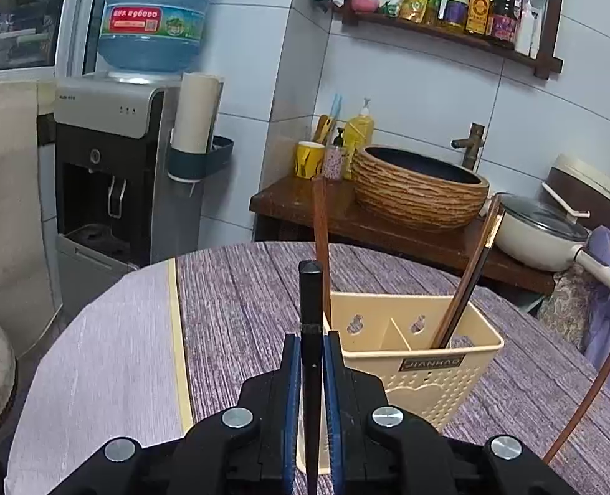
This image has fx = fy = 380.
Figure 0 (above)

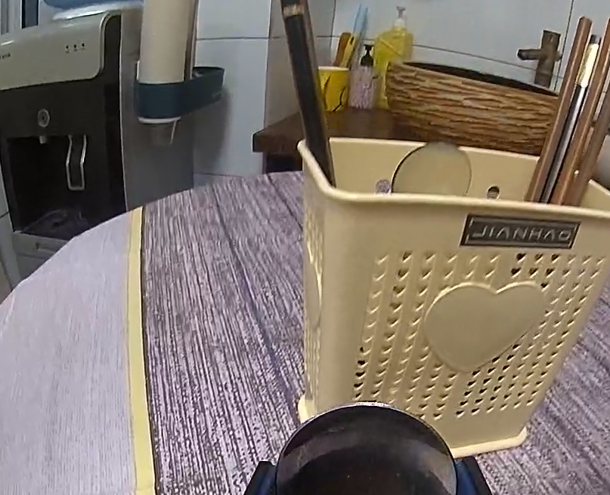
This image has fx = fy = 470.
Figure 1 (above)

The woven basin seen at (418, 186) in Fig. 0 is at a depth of 33.1 inches.
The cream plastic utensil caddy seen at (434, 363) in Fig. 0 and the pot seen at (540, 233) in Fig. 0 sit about 27.4 inches from each other.
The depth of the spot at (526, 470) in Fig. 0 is 2.1 inches.
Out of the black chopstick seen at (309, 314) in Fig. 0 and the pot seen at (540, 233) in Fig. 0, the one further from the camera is the pot.
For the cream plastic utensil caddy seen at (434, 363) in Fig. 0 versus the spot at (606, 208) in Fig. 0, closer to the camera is the cream plastic utensil caddy seen at (434, 363) in Fig. 0.
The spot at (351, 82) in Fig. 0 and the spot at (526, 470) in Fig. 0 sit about 50.8 inches from each other.
